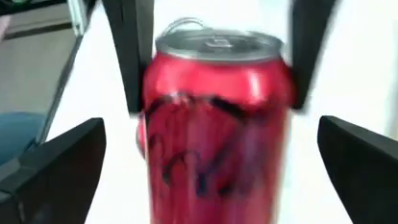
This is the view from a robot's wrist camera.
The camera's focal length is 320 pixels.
the can at (215, 133) distance (gripper tips)	0.7 cm
